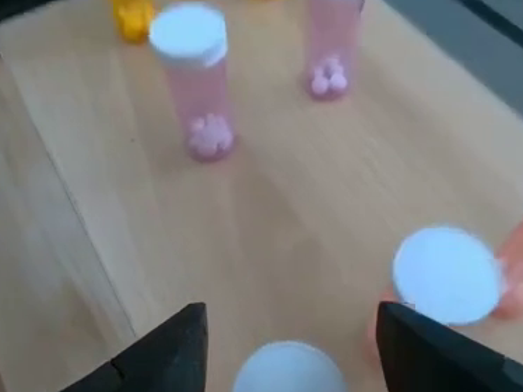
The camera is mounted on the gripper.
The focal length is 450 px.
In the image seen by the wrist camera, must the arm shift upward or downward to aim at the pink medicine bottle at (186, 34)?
up
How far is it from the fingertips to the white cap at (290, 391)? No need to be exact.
18 mm
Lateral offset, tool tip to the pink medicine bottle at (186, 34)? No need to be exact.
34 mm to the left
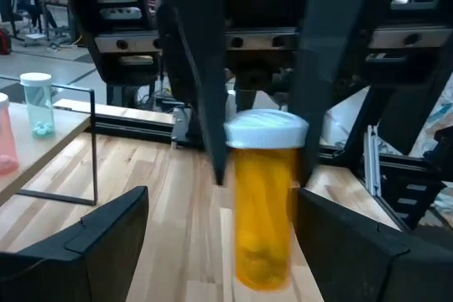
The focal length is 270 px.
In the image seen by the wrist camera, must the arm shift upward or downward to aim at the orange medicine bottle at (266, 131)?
up
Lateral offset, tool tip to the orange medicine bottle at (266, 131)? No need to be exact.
12 mm to the right
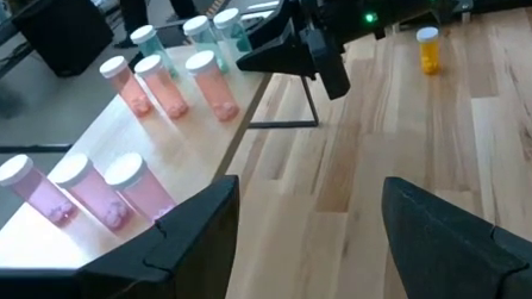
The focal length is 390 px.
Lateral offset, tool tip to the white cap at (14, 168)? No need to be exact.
210 mm to the left
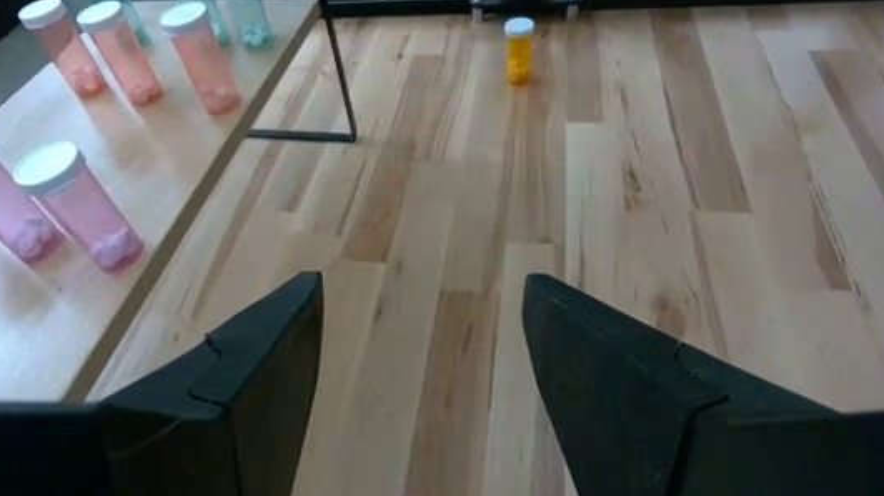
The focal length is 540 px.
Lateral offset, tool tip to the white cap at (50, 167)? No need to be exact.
142 mm to the left
